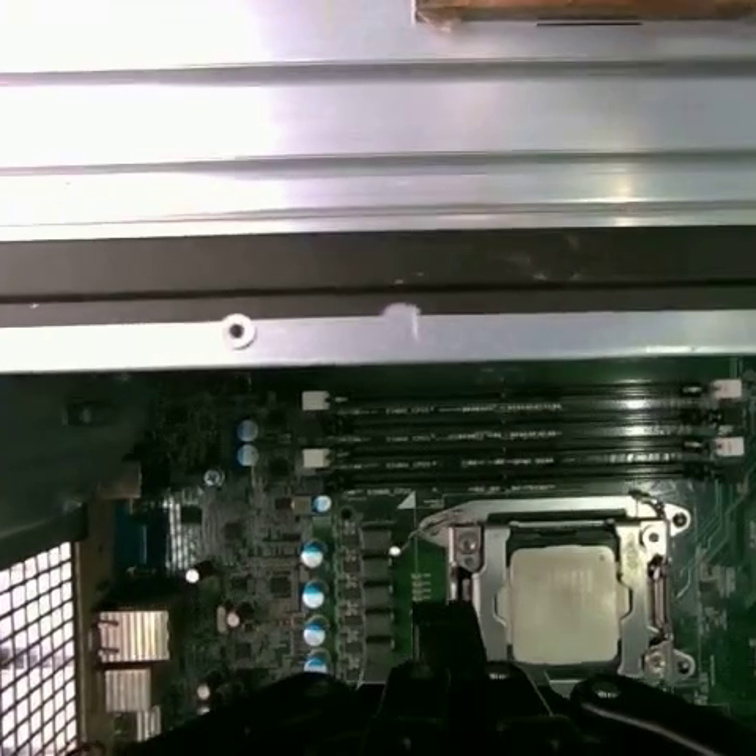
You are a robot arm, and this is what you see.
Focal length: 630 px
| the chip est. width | 43 millimeters |
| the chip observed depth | 228 millimeters |
